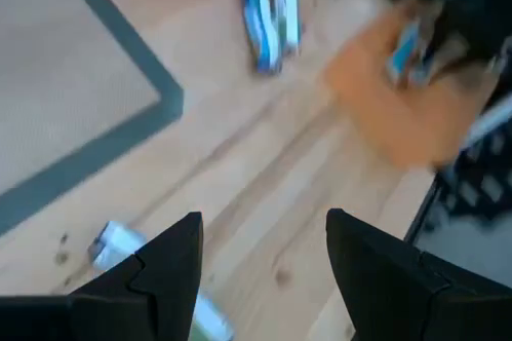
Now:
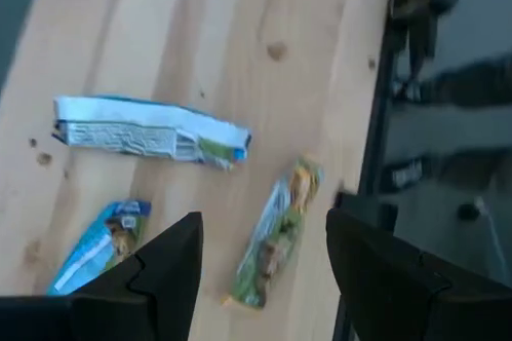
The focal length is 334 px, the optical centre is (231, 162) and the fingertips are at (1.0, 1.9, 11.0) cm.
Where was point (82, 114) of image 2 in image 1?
[120, 246]
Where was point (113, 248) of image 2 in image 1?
out of view
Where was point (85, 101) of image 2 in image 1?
[127, 236]
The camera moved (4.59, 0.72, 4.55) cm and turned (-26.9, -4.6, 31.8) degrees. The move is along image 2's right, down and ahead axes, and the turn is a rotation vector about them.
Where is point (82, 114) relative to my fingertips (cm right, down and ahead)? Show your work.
In image 1: (120, 246)
Lens distortion: small
Without the rotation = (120, 246) rotated by (26.9, 4.6, -31.8) degrees = (167, 131)
Shift in x = 167 - 82 = 85 px
Pixels from centre = 167 - 231 = -64 px
Depth = (focal length * move right - pixels from centre * move ahead) / shift = (334 * 4.59 - (-64) * 4.55) / 85 = (1533.06 - (-291.2)) / 85 = 1824.26 / 85 = 21.5 cm
Right of the camera = (x - centre x) * depth / focal length = (82 - 231) * 21.5 / 334 = -9.6 cm
Down from the camera = (y - centre y) * depth / focal length = (114 - 162) * 21.5 / 334 = -3.1 cm
From the fingertips = (right, down, depth) - fingertips = (-9.6, -3.1, 21.5) - (1.0, 1.9, 11.0) = (-10.6, -5.0, 10.5) cm
Is that point where the fingertips would close? no
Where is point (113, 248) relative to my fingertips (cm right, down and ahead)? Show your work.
In image 1: out of view, so can't triangulate
Estimated depth ≈ 21.8 cm
Right of the camera = (x - centre x) * depth / focal length = (113 - 231) * 21.8 / 334 = -7.7 cm
Down from the camera = (y - centre y) * depth / focal length = (248 - 162) * 21.8 / 334 = 5.6 cm
From the fingertips = (right, down, depth) - fingertips = (-7.7, 5.6, 21.8) - (1.0, 1.9, 11.0) = (-8.7, 3.7, 10.8) cm
Is that point where the fingertips would close? no
